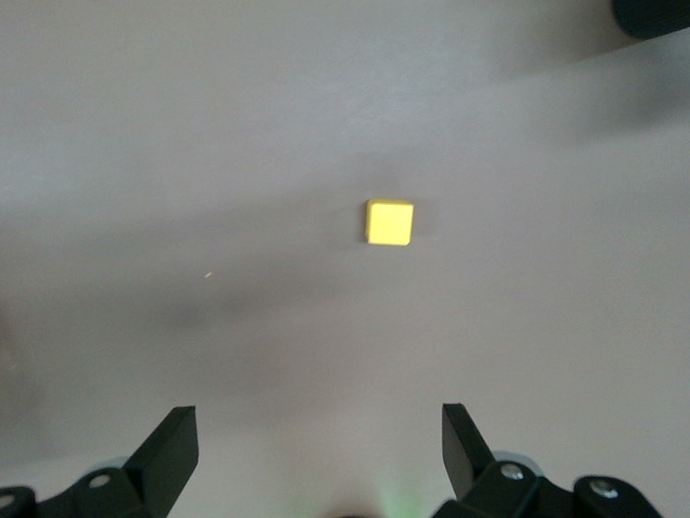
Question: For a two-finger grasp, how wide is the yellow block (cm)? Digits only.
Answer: 5.9

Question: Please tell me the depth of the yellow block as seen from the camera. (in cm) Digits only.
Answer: 50.9

